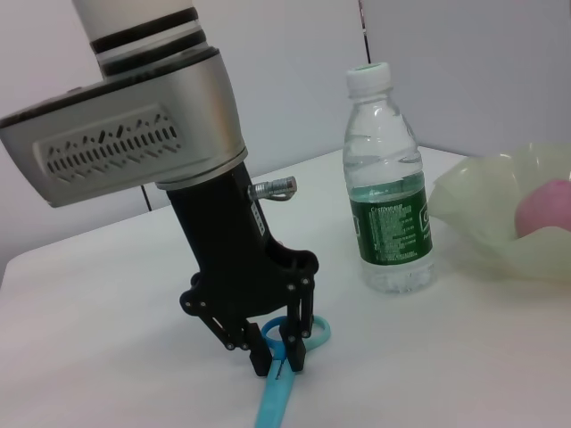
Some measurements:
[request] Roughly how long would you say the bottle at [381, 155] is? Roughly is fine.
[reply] around 179 mm
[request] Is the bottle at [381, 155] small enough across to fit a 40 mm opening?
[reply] No
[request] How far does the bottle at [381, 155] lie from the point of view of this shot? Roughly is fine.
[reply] The depth is 399 mm.
